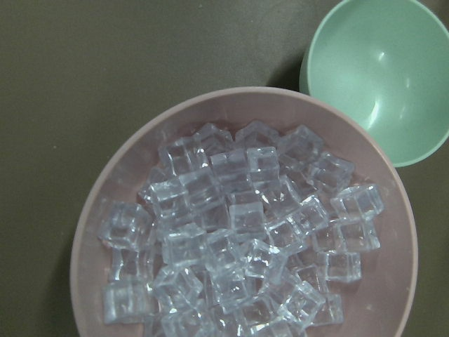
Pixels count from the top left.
which one closer to camera, the ice seen at x=127, y=228 or the pale green bowl seen at x=376, y=61?
the ice
How wide is the ice seen at x=127, y=228 where the fingers would close on it, in cm?
3.1 cm
What is the distance between the pale green bowl seen at x=376, y=61 and the pink bowl seen at x=377, y=301, measured point to point, in cm?
20.7 cm
